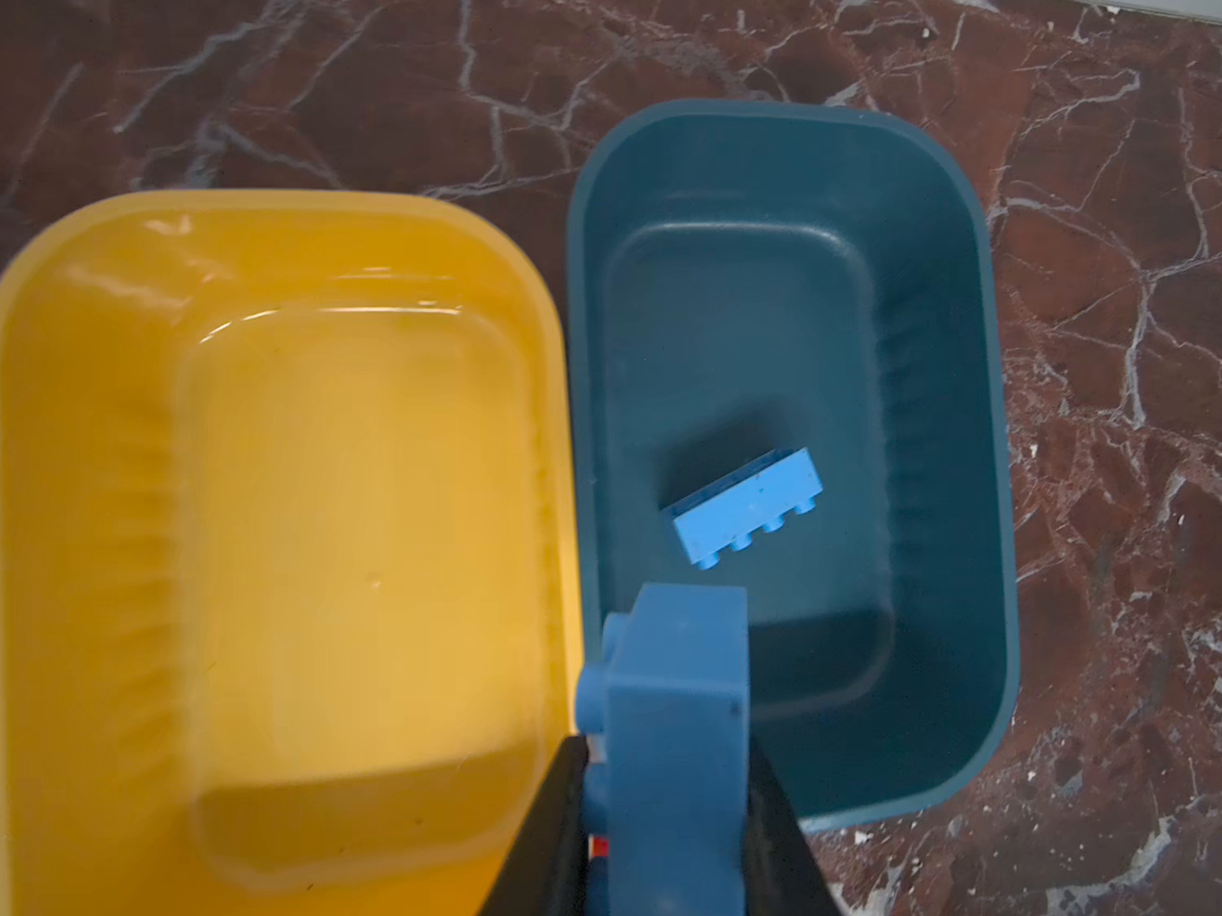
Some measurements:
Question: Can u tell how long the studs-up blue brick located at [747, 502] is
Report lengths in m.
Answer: 0.063 metres end to end.

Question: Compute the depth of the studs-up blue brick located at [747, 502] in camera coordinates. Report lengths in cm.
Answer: Somewhere near 22.4 centimetres.

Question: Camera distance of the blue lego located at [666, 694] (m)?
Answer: Close to 0.073 metres.

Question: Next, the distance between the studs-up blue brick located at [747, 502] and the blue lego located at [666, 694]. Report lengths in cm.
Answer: I get 15.6 centimetres.

